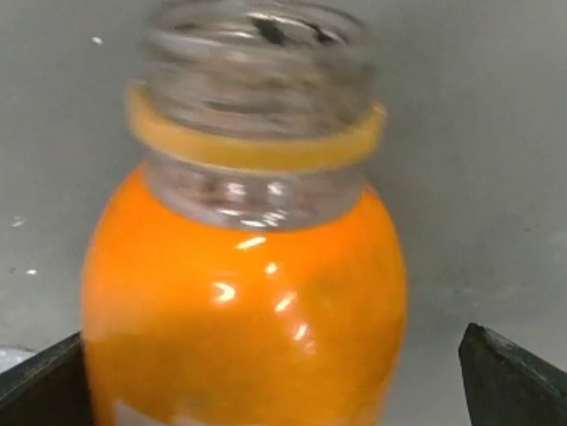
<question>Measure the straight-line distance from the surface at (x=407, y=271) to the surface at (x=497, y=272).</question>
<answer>about 2.1 centimetres</answer>
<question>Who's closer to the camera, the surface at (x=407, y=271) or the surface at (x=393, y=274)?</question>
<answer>the surface at (x=393, y=274)</answer>
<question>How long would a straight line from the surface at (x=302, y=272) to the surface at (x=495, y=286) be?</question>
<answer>about 6.7 centimetres</answer>
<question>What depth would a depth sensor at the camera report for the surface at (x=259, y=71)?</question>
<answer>about 9.9 centimetres</answer>
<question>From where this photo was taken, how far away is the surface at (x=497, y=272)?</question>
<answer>about 14.5 centimetres</answer>
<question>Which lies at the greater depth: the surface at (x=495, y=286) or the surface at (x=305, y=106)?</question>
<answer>the surface at (x=495, y=286)</answer>
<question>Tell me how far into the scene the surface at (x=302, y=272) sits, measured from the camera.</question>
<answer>about 10.0 centimetres</answer>
